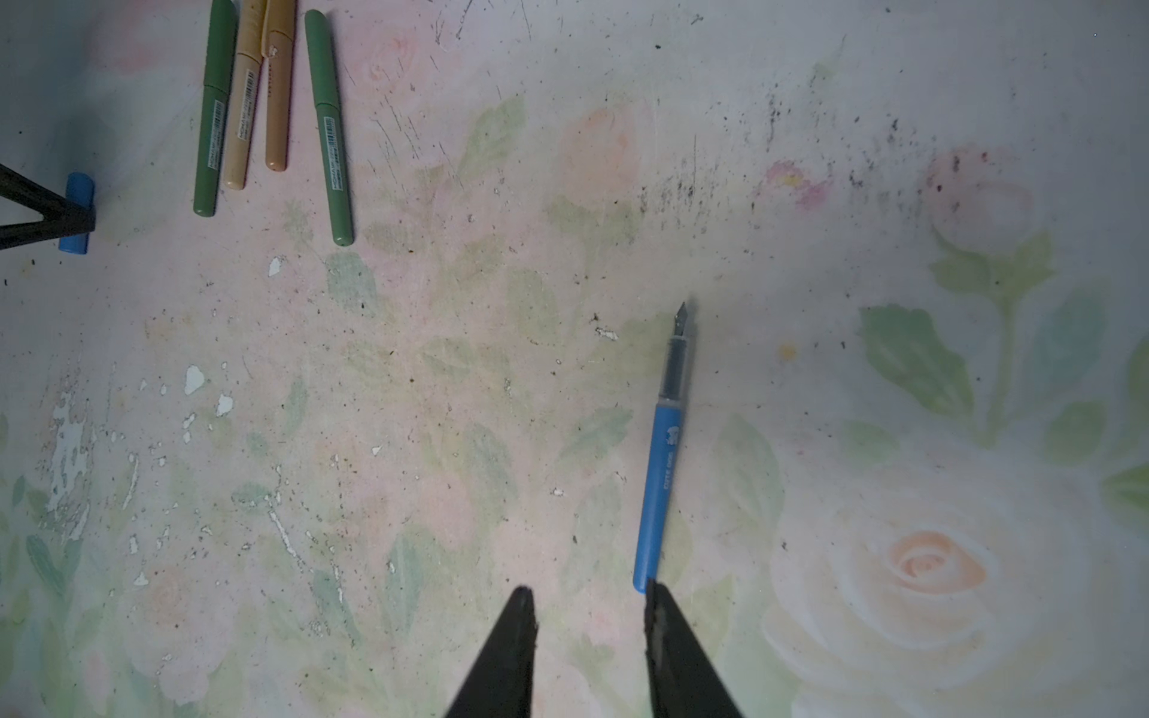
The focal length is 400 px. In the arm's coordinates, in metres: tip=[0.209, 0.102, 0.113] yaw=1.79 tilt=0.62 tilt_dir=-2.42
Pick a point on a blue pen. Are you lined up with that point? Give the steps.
Blue pen: at (662, 472)
Spot straight below the gripper: (648, 506)
Offset right in the picture ≈ 0.006 m
Offset up in the picture ≈ 0.015 m
Picture right, in the arm's axes = (cos(yaw), sin(yaw)) = (cos(1.79), sin(1.79)) = (-0.217, 0.976)
Picture up, in the arm's axes = (-sin(yaw), cos(yaw)) = (-0.976, -0.217)
Move = offset right · picture right + offset up · picture up = 0.006 · (-0.217, 0.976) + 0.015 · (-0.976, -0.217) = (-0.016, 0.003) m
Target = tip + move = (0.209, 0.102) + (-0.016, 0.003) = (0.193, 0.105) m
Distance to move = √((-0.016)² + 0.003²) = 0.016 m
Lined up (within 0.02 m)? 0.016 < 0.02, so yes
